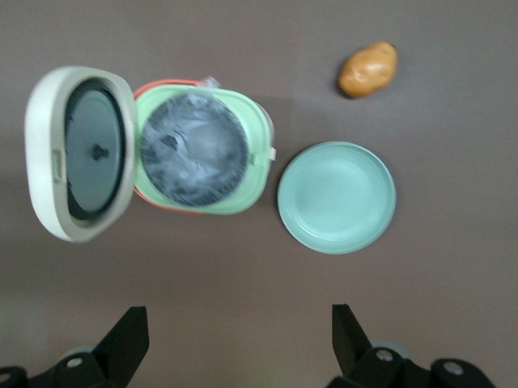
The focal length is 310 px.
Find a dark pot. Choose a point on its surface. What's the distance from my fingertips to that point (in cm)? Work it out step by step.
Where the fingertips would meet: pixel (243, 301), depth ~ 15.5 cm
Dark pot: pixel (195, 151), depth ~ 38.0 cm
Forward = object depth - fingertip depth = 38.0 - 15.5 = 22.5 cm
Right of the fingertips ~ -7.2 cm
Down from the fingertips ~ -10.6 cm
Straight-line distance = sqrt(forward**2 + right**2 + down**2) = sqrt(22.5**2 + (-7.2)**2 + (-10.6)**2) = 25.9 cm
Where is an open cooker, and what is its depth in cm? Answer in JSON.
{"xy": [244, 120], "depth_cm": 37.3}
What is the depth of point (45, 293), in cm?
68.6
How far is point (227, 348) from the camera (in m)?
0.666
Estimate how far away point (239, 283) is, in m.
0.627
